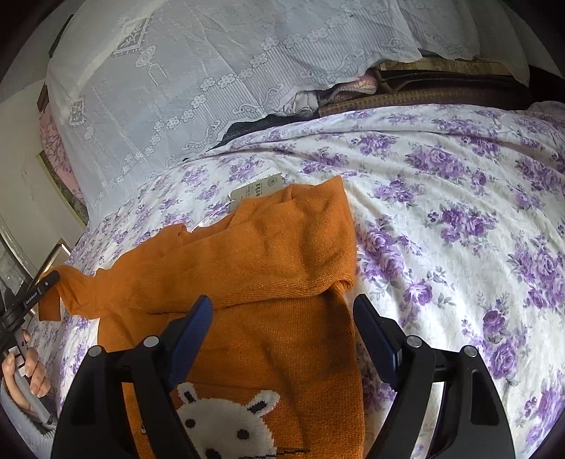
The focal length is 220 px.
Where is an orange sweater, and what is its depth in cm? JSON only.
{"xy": [275, 267], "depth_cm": 17.0}
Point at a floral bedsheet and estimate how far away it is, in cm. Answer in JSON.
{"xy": [456, 193], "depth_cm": 15.4}
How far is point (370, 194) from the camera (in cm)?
20.6
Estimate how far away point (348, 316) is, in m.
0.120
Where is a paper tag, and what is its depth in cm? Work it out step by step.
Position in the image: (263, 187)
Endpoints: (230, 202), (282, 178)
Size in the image = √((282 − 230)² + (202 − 178)²) = 57 px
Actual size ≈ 8.5 cm
Distance from the camera = focal length × actual size ÷ size in the image = 220 × 8.5 ÷ 57 = 32.8 cm
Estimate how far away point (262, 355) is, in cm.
12.2
